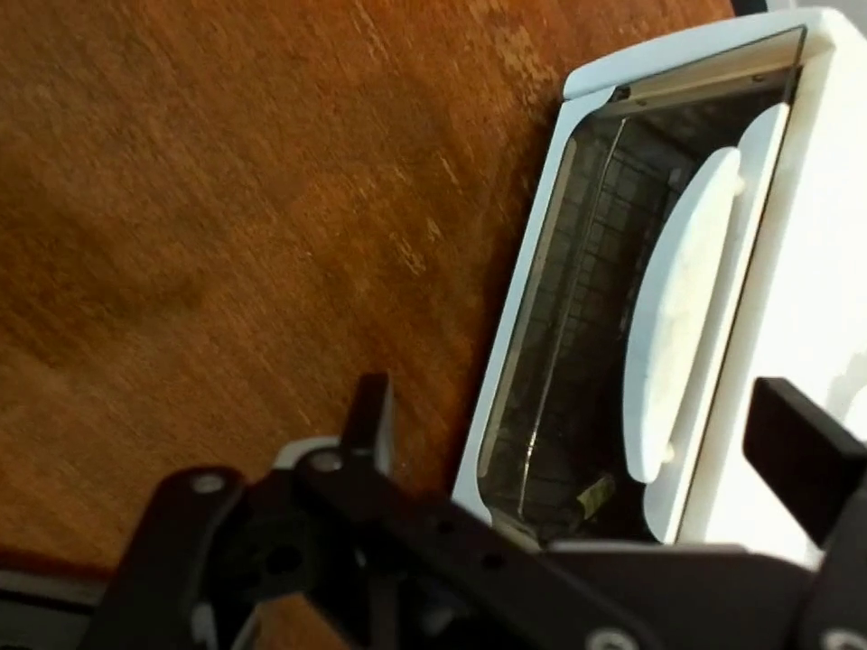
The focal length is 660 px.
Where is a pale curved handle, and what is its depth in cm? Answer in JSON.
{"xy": [675, 292], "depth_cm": 26.4}
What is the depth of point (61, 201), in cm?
32.3
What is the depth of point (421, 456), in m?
0.44
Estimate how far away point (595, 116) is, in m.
0.43
